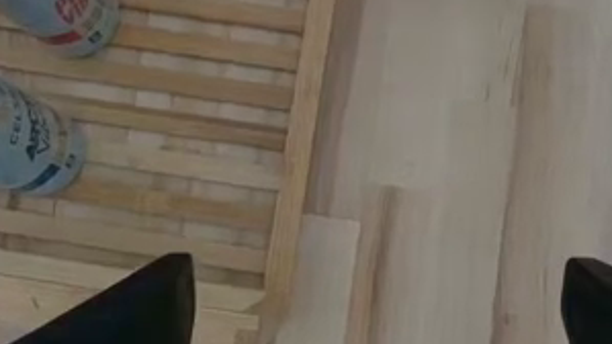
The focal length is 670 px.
Ranking point (46, 297) and point (351, 44) by depth, the farther comes out as point (351, 44).
The depth at point (11, 109) is 33.6 cm.
Along the camera's viewing axis, point (217, 152) is 44.0 cm out.
Of point (224, 330) and point (328, 107), the more distant from the viewpoint is point (328, 107).
